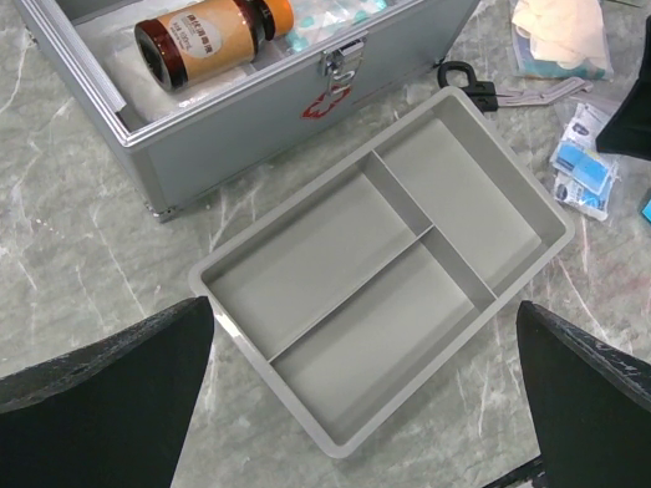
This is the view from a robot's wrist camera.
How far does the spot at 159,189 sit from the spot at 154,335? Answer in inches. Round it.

8

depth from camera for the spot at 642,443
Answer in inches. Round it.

3

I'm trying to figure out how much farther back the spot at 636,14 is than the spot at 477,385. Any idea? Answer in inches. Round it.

5

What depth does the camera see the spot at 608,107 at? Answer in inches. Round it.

18

